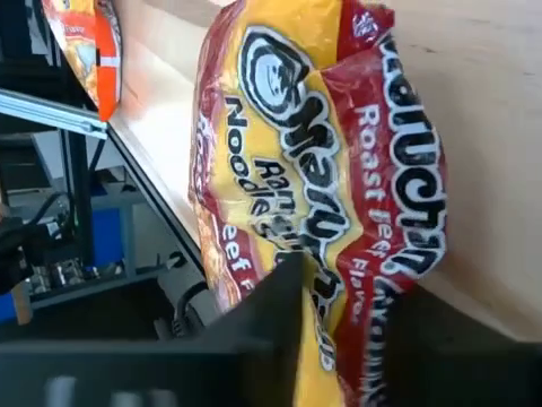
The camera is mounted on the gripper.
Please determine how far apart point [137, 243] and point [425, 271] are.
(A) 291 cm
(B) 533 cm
(A)
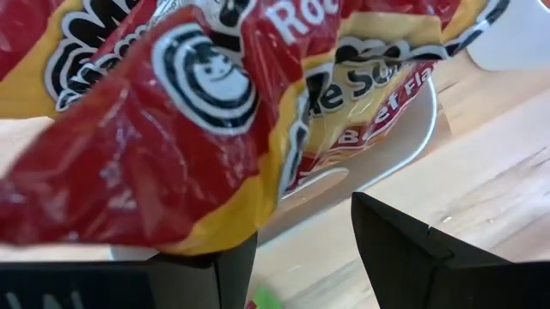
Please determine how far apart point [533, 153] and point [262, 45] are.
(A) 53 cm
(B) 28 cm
(B)
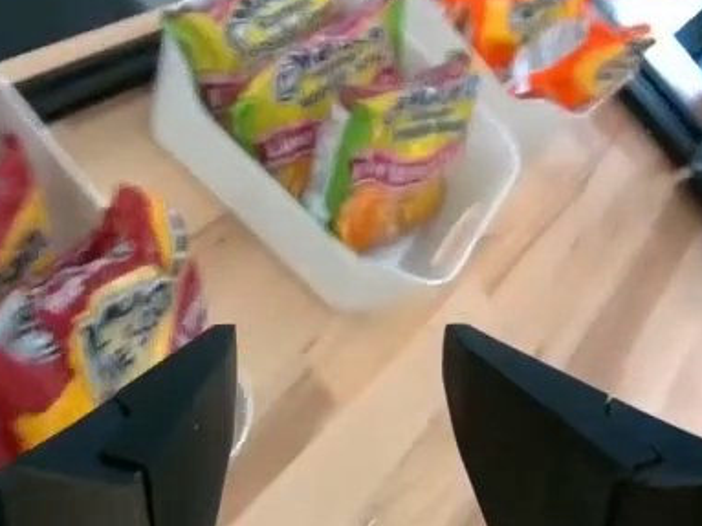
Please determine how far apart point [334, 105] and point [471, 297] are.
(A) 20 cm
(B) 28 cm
(A)
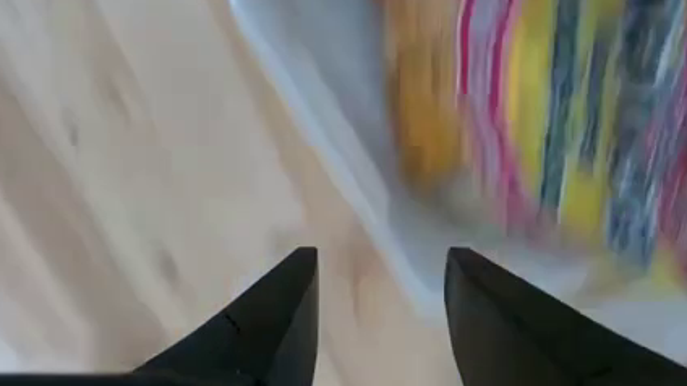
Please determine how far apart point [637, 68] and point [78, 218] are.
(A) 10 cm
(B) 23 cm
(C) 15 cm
(B)
